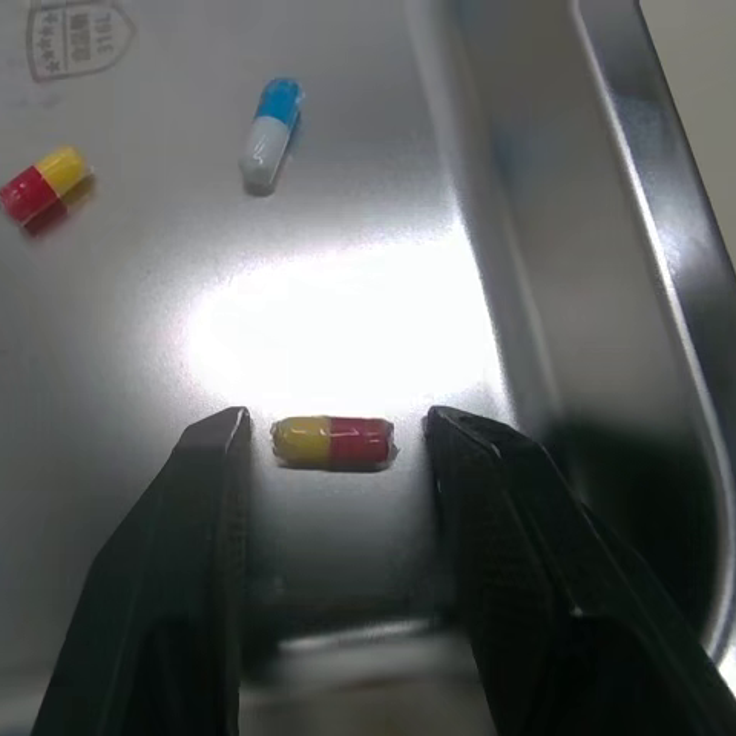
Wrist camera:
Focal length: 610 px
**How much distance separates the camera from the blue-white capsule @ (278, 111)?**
4.5 inches

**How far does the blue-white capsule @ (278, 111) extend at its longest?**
0.9 inches

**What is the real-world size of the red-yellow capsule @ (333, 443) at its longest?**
0.8 inches

